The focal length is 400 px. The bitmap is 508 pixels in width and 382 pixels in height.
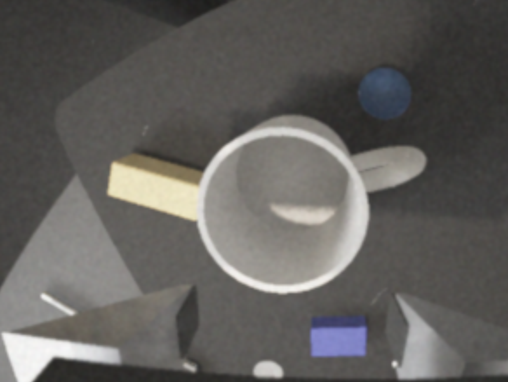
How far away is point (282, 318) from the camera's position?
287mm

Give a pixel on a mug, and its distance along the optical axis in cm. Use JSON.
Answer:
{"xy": [293, 201], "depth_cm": 26.0}

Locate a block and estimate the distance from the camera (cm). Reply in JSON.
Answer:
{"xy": [157, 184], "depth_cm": 24.0}

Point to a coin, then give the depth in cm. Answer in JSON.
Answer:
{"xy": [268, 369], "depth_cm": 29.8}

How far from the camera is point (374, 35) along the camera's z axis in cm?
23.0

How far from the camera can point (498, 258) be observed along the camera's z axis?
250 mm

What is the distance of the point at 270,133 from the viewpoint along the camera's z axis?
17.2 centimetres

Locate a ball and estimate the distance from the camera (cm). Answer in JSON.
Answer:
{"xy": [385, 93], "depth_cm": 20.9}

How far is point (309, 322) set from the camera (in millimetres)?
285

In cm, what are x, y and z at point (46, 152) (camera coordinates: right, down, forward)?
(-57.3, -12.3, 102.0)

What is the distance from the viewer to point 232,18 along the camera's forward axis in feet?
0.79

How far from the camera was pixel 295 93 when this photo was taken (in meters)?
0.25

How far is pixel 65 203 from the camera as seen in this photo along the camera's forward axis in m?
0.29

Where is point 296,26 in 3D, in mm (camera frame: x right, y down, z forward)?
(24, -102, 236)
